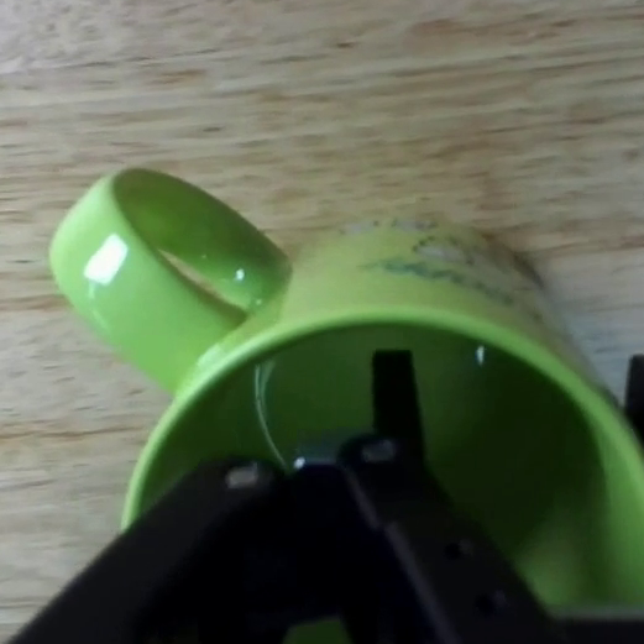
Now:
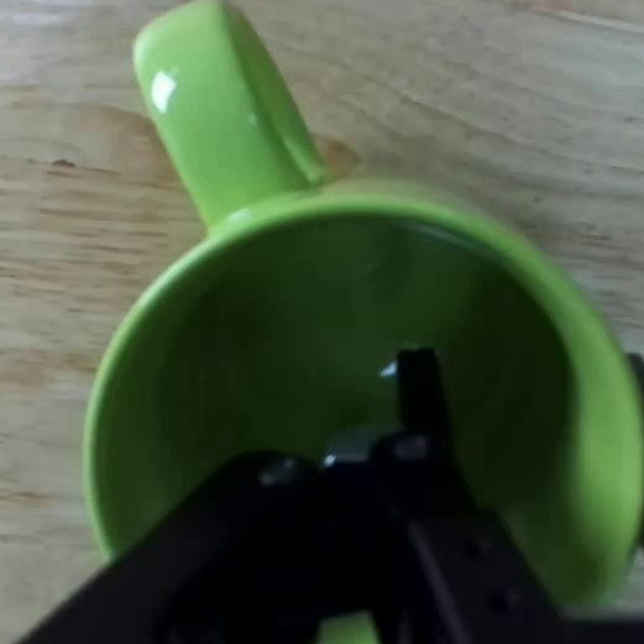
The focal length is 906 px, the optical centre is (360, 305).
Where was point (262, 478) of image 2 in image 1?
on the gripper
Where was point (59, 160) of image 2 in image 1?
out of view
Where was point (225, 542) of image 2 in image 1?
on the gripper
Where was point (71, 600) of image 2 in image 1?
on the gripper
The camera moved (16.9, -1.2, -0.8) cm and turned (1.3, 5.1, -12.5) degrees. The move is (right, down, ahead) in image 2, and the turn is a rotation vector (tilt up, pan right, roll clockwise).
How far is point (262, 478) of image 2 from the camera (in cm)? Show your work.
In image 1: it moves with the camera, so can't triangulate
Depth by eye ~ 11.8 cm
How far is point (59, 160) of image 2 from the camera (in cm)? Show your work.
In image 1: out of view, so can't triangulate
Depth by eye ~ 22.1 cm
